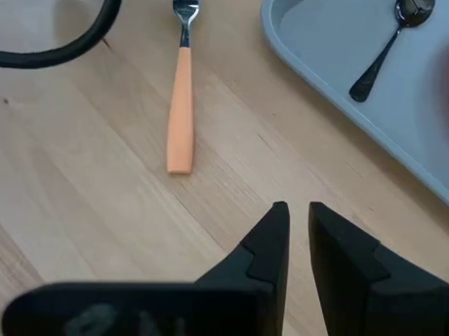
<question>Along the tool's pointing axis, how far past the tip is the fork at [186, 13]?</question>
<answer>21.3 centimetres</answer>
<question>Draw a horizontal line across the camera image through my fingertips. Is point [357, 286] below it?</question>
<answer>yes</answer>
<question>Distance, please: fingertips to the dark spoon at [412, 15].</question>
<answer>31.1 centimetres</answer>
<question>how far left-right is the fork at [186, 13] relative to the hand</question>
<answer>8.6 centimetres to the left</answer>
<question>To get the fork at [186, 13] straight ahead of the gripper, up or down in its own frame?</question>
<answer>up</answer>
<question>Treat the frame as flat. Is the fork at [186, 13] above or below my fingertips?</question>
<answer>above</answer>
